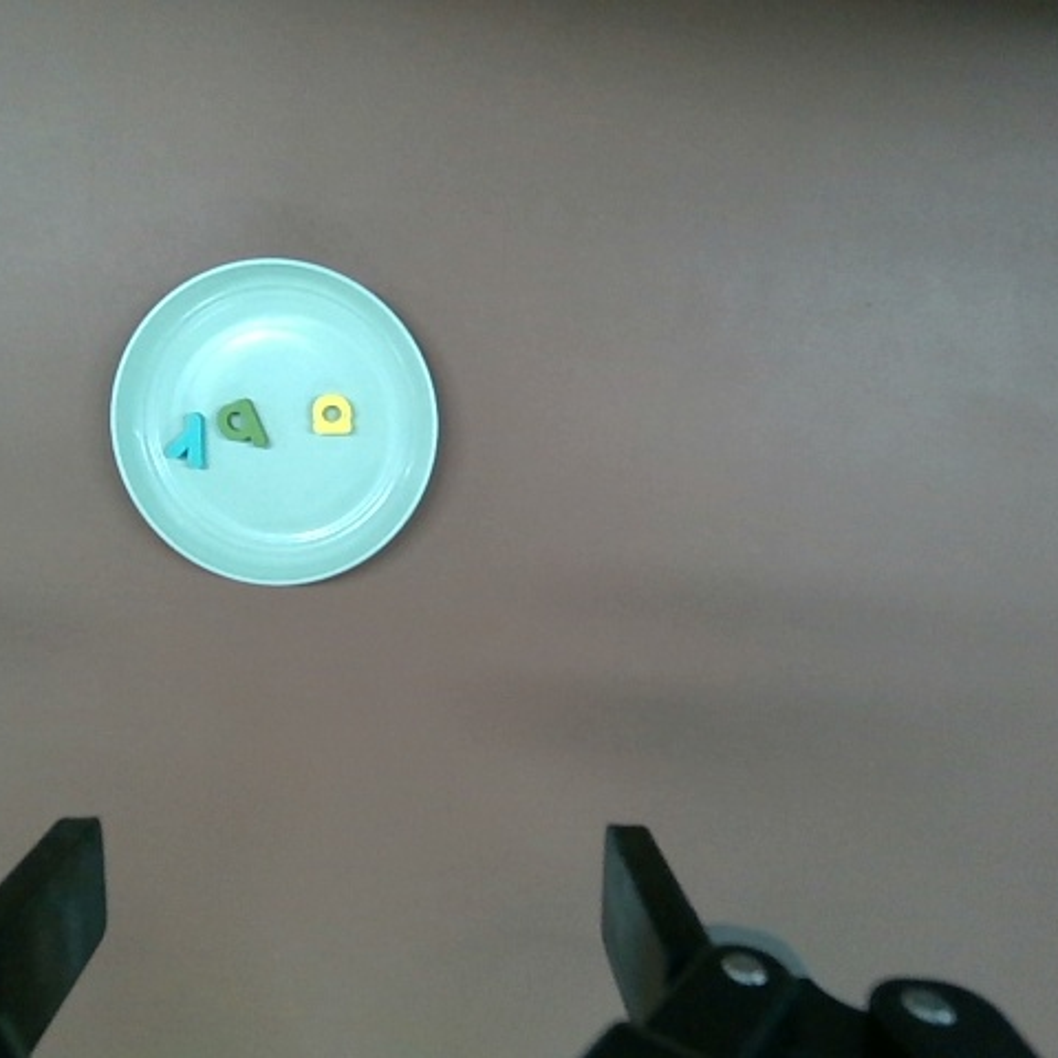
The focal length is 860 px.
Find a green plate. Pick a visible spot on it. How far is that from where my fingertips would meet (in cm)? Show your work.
Where the fingertips would meet: at (361, 843), depth: about 16.4 cm
Green plate: at (281, 519), depth: about 54.9 cm
Forward = object depth - fingertip depth = 54.9 - 16.4 = 38.5 cm
Right of the fingertips: about -7.7 cm
Down from the fingertips: about -6.8 cm
Straight-line distance = sqrt(forward^2 + right^2 + down^2) = sqrt(38.5^2 + (-7.7)^2 + (-6.8)^2) = 39.8 cm
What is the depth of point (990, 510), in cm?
56.6
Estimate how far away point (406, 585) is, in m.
0.568
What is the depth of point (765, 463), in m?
0.557
